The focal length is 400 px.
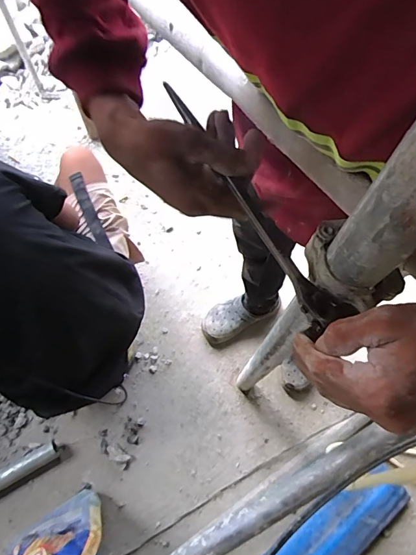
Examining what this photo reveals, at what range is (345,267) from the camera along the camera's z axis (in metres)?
0.29

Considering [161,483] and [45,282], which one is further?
[161,483]

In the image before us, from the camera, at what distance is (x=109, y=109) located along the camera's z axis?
33.5cm

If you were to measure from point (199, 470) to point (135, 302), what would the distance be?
0.56m

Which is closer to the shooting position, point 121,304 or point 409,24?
point 409,24

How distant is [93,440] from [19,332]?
55.7 cm

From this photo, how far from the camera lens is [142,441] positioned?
1151mm

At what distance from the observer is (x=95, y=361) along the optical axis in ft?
2.78

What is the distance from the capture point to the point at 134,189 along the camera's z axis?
1470mm

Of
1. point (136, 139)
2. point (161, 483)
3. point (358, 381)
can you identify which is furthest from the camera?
point (161, 483)

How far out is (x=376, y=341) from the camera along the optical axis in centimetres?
25.4

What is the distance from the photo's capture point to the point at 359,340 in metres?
0.26

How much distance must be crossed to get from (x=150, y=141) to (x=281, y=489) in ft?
1.97

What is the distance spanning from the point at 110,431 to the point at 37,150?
104.6 centimetres

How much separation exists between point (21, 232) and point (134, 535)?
2.838 feet

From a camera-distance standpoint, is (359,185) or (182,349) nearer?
(359,185)

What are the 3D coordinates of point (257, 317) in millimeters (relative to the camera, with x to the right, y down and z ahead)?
(156, 123, 1243)

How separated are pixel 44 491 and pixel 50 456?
91 millimetres

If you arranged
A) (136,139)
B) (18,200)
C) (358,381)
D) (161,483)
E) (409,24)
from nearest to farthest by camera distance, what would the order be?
(409,24), (358,381), (136,139), (18,200), (161,483)

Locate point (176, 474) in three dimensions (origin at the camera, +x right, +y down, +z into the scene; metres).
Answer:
(-0.090, 0.557, 1.126)

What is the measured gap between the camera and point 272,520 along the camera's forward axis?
65.4 cm

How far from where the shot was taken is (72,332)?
0.79 m

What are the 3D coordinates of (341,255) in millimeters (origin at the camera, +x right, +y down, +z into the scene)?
(95, -16, 285)
